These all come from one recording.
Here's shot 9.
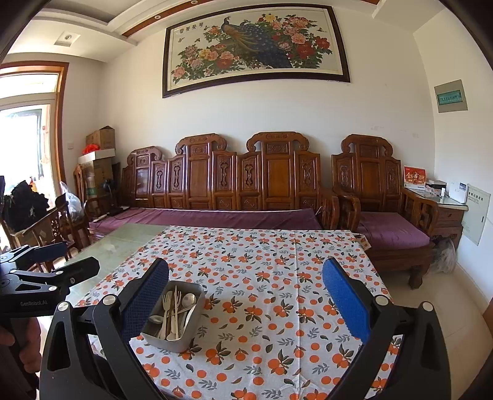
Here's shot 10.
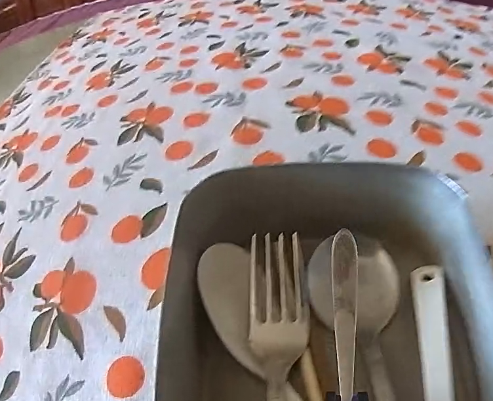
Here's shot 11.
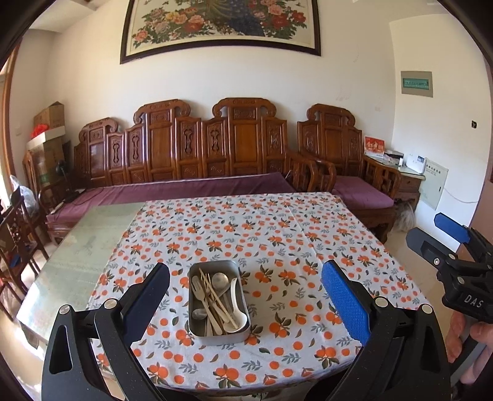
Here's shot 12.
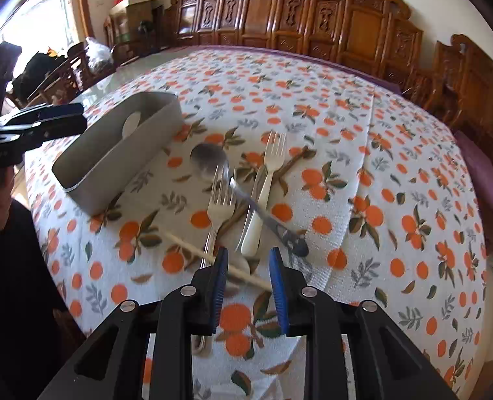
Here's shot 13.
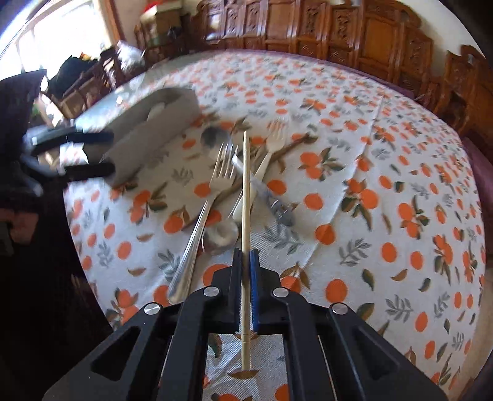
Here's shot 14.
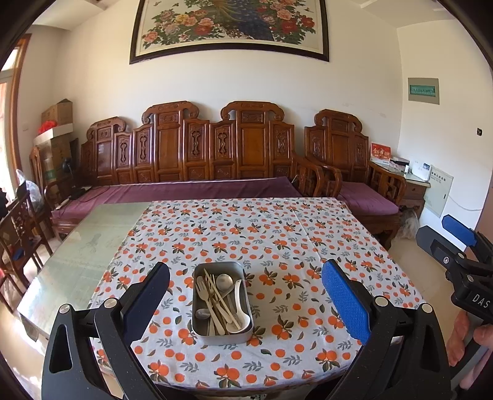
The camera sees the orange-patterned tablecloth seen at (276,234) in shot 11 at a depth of 0.67 metres.
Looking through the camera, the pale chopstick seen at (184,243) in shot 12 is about 0.18 metres away.
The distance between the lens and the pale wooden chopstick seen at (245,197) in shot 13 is 0.16 metres.
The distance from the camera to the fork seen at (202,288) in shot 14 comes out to 0.44 metres.
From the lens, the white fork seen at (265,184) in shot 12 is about 0.21 metres away.
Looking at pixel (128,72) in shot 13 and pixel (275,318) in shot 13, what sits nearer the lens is pixel (275,318) in shot 13.
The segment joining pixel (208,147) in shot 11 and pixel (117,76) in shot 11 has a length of 1.19 metres.
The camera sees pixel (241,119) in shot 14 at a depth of 1.43 metres.
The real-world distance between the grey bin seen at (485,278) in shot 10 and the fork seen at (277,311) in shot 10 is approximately 0.09 metres.
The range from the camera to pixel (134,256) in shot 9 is 0.72 metres.
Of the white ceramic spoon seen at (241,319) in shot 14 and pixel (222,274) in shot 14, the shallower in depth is the white ceramic spoon seen at (241,319) in shot 14.
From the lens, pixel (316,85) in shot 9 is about 1.32 metres away.
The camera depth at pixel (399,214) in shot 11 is 1.45 metres.
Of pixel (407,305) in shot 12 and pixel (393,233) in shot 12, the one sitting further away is pixel (393,233) in shot 12.
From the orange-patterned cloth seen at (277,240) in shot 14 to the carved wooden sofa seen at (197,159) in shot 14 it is 1.11 metres.
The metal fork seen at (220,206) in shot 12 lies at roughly 0.20 metres from the camera.
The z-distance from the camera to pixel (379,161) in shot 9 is 1.31 metres.
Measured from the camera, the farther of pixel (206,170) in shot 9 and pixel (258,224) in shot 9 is pixel (206,170) in shot 9.
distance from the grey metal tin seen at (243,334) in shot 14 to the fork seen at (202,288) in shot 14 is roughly 0.18 metres
